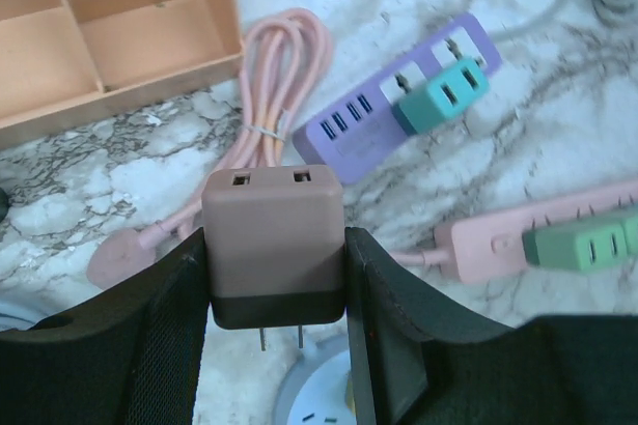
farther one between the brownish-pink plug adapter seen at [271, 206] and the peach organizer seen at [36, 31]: peach organizer
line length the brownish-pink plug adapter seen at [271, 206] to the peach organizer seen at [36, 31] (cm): 21
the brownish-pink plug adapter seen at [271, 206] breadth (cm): 4
